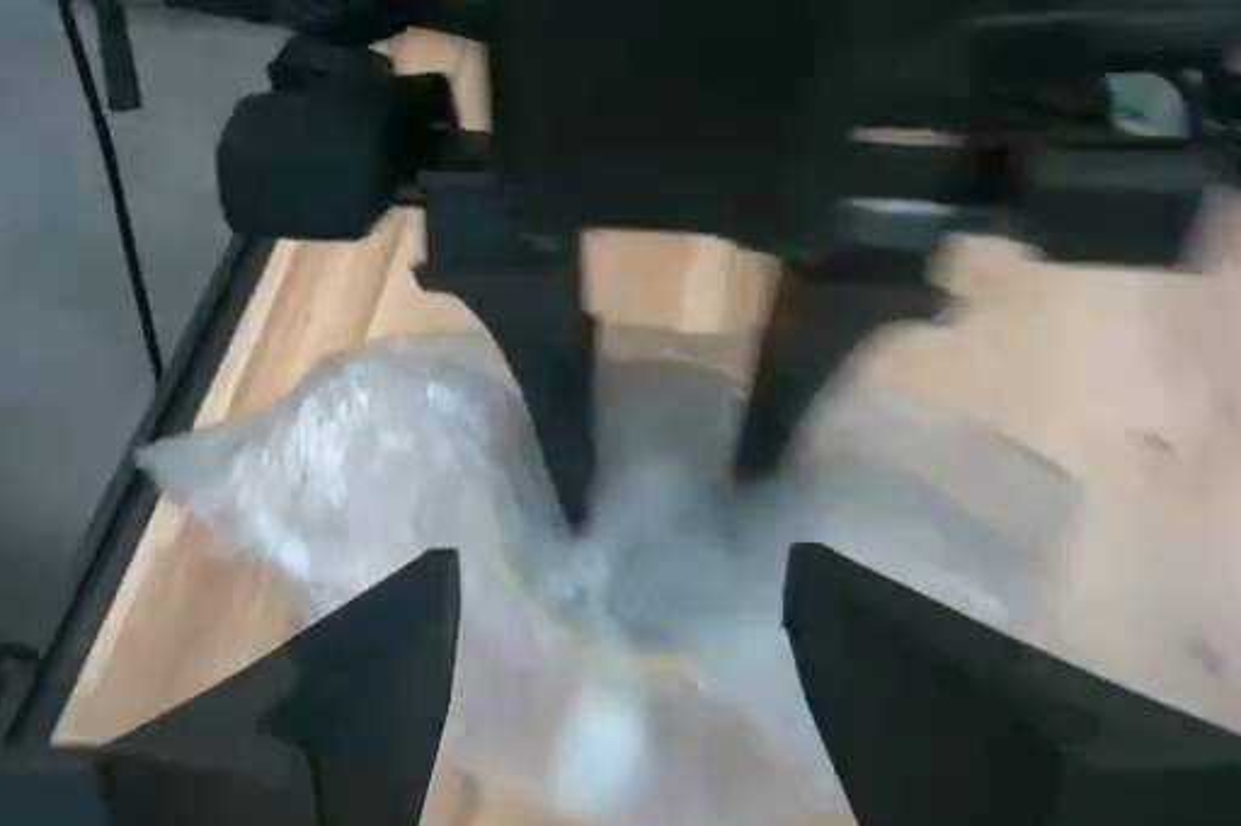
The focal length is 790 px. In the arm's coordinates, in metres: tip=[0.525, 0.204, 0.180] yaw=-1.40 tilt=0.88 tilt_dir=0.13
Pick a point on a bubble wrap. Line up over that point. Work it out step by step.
Bubble wrap: pixel (631, 718)
Where the gripper would land: (565, 711)
Gap right in the image ≈ 0.017 m
Gap up in the image ≈ -0.001 m
Image right, in the arm's axes = (cos(yaw), sin(yaw)) = (cos(-1.40), sin(-1.40)) = (0.170, -0.985)
Image up, in the arm's axes = (-sin(yaw), cos(yaw)) = (0.985, 0.170)
Move = gap right * image right + gap up * image up = 0.017 * (0.170, -0.985) + (-0.001) * (0.985, 0.170) = (0.002, -0.017) m
Goal = tip + move = (0.525, 0.204) + (0.002, -0.017) = (0.527, 0.187) m
Length of the move = sqrt(0.002^2 + (-0.017)^2) = 0.017 m
Lined up before the move (within 0.02 m)? 0.017 < 0.02, so yes
